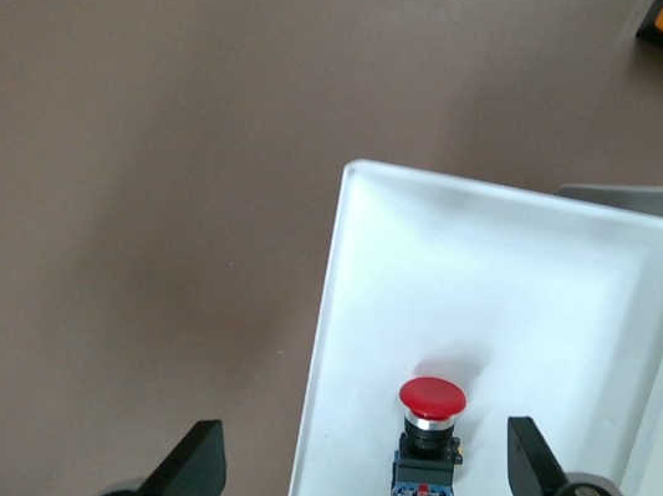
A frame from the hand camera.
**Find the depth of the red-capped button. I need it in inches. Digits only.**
10.8

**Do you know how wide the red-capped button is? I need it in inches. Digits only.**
1.5

